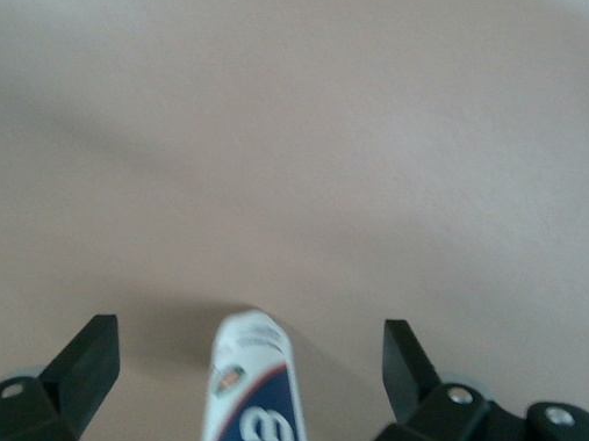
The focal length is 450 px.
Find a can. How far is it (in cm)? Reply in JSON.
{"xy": [255, 410], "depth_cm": 30.4}
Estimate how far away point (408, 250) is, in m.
0.46
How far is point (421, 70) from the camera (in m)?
0.43
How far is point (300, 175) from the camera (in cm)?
43.8
